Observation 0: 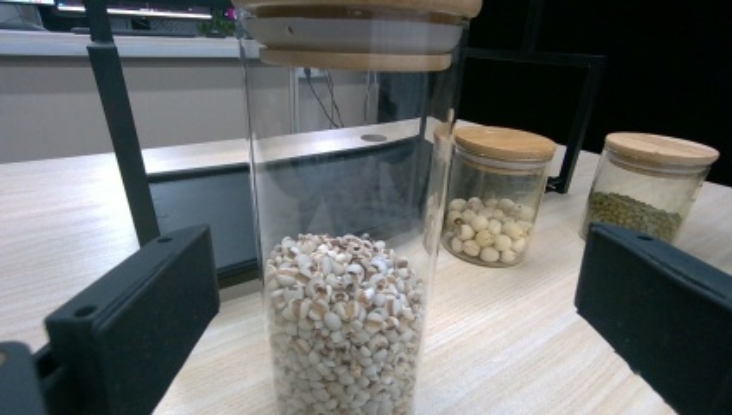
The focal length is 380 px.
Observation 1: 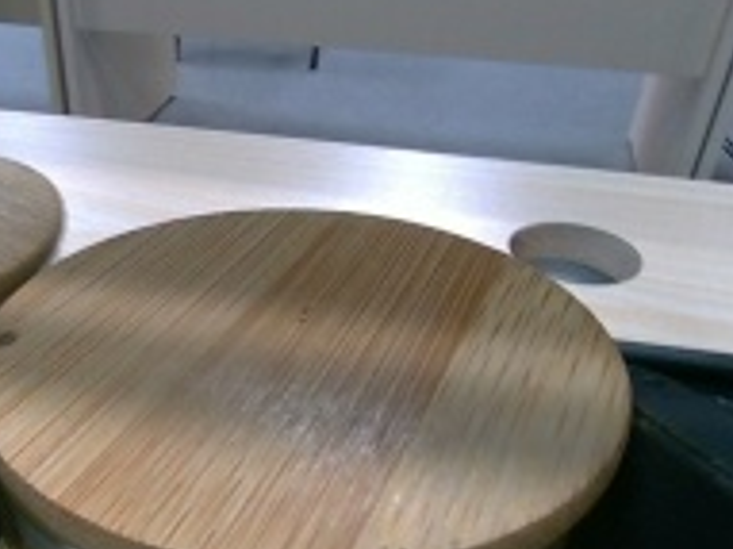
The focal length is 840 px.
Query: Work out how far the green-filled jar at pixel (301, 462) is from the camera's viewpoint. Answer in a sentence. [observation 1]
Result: The camera sees the green-filled jar at pixel (301, 462) at a depth of 7.0 cm.
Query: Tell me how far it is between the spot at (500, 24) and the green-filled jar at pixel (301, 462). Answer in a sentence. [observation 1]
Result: As the crow flies, the spot at (500, 24) to the green-filled jar at pixel (301, 462) is 168.7 cm.
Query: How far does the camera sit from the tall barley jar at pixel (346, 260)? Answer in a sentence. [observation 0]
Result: The z-distance from the camera to the tall barley jar at pixel (346, 260) is 12.1 cm.
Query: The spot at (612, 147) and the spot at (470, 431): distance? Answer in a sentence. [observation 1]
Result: distance from the spot at (612, 147) to the spot at (470, 431) is roughly 224.1 cm
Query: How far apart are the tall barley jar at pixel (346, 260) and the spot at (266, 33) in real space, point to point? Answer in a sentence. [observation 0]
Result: A straight line from the tall barley jar at pixel (346, 260) to the spot at (266, 33) would be 7.1 cm long.
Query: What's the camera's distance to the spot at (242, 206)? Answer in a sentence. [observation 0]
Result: From the lens, the spot at (242, 206) is about 36.8 cm away.
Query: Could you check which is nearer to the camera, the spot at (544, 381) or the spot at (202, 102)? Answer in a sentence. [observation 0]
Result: Of the spot at (544, 381) and the spot at (202, 102), the camera is closer to the spot at (544, 381).
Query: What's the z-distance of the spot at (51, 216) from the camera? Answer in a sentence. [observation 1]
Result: The z-distance from the camera to the spot at (51, 216) is 16.0 cm.
